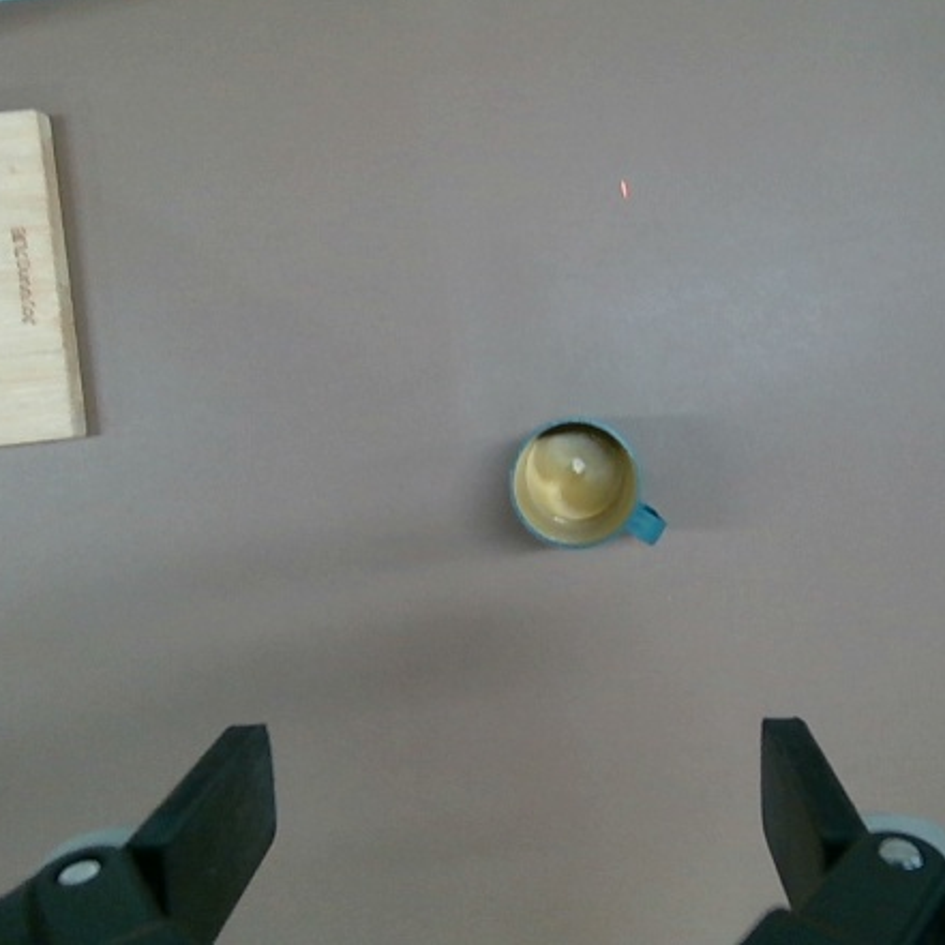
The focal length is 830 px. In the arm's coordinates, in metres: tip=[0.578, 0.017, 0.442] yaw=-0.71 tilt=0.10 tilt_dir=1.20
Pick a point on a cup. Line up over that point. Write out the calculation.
Cup: pixel (575, 472)
Spot straight below the gripper: (573, 503)
Error right in the picture ≈ 0.001 m
Error up in the picture ≈ 0.022 m
Picture right, in the arm's axes = (cos(yaw), sin(yaw)) = (cos(-0.71), sin(-0.71)) = (0.758, -0.652)
Picture up, in the arm's axes = (-sin(yaw), cos(yaw)) = (0.652, 0.758)
Move = error right × picture right + error up × picture up = 0.001 × (0.758, -0.652) + 0.022 × (0.652, 0.758) = (0.015, 0.016) m
Goal = tip + move = (0.578, 0.017) + (0.015, 0.016) = (0.593, 0.033) m
Length of the move = √(0.015² + 0.016²) = 0.022 m
Lined up before moving (within 0.02 m)? 0.022 ≥ 0.02, so no
